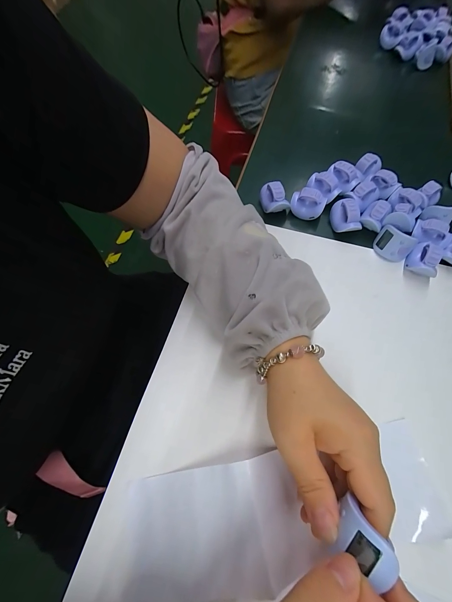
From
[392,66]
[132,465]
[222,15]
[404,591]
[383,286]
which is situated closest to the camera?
[404,591]

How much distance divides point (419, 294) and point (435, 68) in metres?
0.446

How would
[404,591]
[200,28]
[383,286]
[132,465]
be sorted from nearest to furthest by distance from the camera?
[404,591] → [132,465] → [383,286] → [200,28]

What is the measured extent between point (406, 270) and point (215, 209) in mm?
227

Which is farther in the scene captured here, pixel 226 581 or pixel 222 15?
pixel 222 15

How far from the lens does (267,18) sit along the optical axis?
0.623m

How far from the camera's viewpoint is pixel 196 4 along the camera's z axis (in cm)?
73.2

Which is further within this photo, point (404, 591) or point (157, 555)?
point (157, 555)

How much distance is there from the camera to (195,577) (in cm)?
16.9

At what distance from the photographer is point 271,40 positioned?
64.5cm

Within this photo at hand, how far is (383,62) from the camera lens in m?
0.491

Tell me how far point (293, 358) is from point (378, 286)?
199 millimetres

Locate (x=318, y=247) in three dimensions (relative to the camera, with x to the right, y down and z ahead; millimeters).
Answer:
(119, -66, 314)

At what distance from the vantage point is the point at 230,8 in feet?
2.155

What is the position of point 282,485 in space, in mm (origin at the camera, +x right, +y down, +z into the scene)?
(48, 152, 187)

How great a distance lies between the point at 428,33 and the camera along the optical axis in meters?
0.444

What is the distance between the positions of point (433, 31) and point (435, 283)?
1.564 ft

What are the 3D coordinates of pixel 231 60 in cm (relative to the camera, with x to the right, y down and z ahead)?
(2.1, -62.5, 70.9)

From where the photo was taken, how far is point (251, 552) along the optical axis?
16.2 centimetres

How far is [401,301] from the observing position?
0.984ft

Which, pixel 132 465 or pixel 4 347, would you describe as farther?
pixel 132 465

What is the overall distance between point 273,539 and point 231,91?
3.218ft

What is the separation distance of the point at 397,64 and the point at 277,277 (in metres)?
0.570
